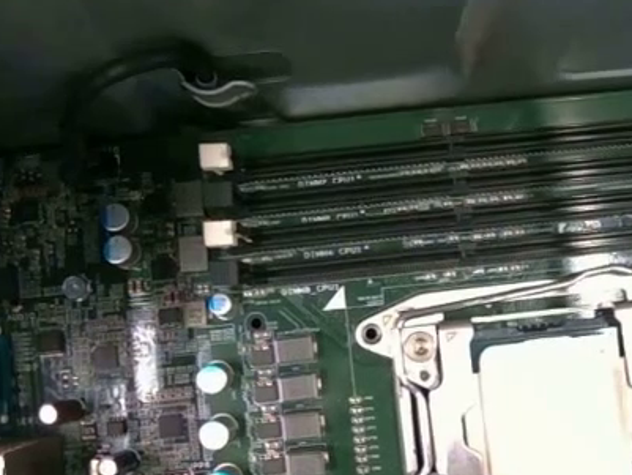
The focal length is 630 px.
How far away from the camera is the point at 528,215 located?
0.175 metres

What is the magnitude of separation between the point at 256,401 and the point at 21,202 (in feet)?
0.292

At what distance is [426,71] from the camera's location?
0.168 meters

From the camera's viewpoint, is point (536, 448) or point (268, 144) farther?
point (268, 144)

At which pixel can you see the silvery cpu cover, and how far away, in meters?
(453, 417), 0.163 meters

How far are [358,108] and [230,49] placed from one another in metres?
0.046

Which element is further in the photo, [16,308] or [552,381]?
[16,308]

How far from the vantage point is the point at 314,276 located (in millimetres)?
178

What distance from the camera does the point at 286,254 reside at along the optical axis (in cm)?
17.8

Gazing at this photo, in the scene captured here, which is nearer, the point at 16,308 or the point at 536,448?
the point at 536,448

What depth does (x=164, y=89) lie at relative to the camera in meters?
0.164

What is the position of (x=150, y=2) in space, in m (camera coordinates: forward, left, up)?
(0.129, 0.032, 0.046)

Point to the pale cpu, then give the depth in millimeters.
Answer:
(560, 417), 159 millimeters

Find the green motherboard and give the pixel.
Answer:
(325,302)

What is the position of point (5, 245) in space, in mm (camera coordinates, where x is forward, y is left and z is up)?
(186, 89, -3)

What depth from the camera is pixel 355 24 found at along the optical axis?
0.143 meters

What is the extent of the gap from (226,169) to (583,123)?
10.3 cm

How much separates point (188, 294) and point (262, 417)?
41 mm

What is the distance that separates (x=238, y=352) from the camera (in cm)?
17.6

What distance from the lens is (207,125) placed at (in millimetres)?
185
